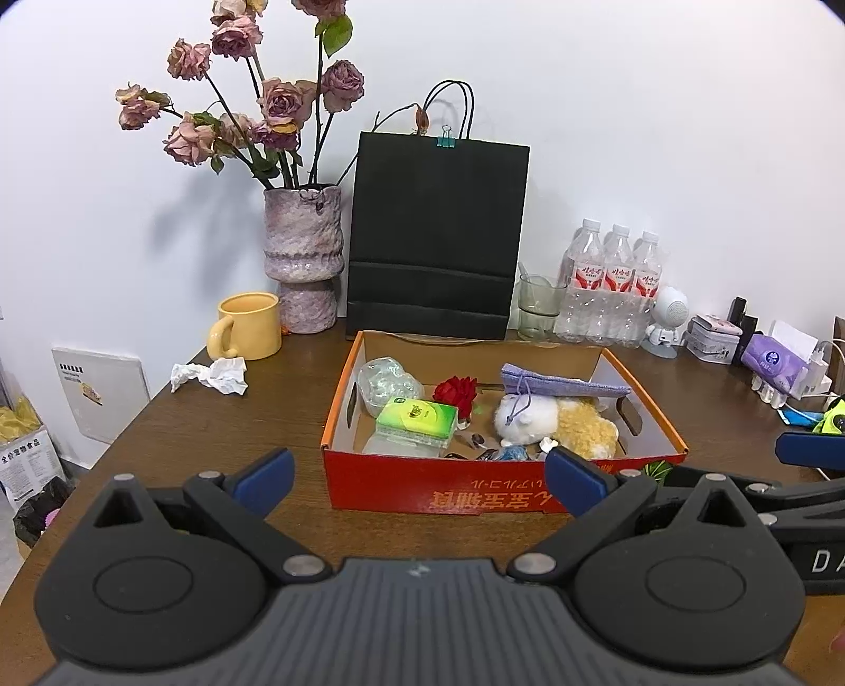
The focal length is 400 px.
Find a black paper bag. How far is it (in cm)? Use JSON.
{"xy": [439, 238], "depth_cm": 56.7}
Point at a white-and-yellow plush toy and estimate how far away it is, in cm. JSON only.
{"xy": [555, 420], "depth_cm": 39.7}
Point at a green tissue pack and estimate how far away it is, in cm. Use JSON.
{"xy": [418, 417], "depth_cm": 34.6}
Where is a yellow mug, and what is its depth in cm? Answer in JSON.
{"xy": [249, 326], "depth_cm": 52.4}
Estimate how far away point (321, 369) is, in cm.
54.1
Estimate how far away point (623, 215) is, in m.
0.633
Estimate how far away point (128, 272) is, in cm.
70.9
